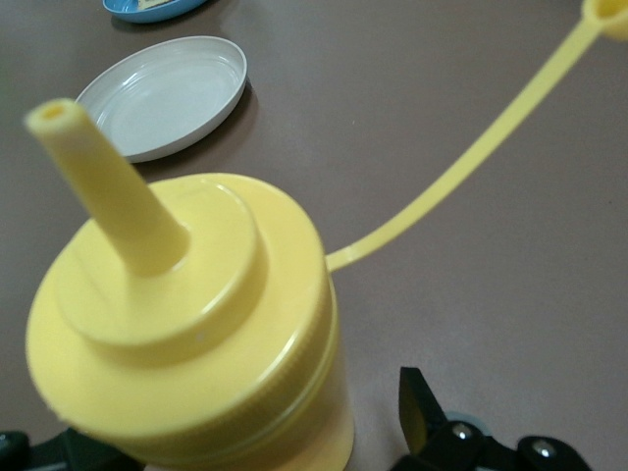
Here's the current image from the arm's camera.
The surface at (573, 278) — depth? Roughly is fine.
224 millimeters
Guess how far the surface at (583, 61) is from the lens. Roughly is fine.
326 millimeters
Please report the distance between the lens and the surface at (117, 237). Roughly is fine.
77 millimeters
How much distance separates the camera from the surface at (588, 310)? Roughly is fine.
212 millimeters
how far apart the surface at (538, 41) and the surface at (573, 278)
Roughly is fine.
251 millimeters
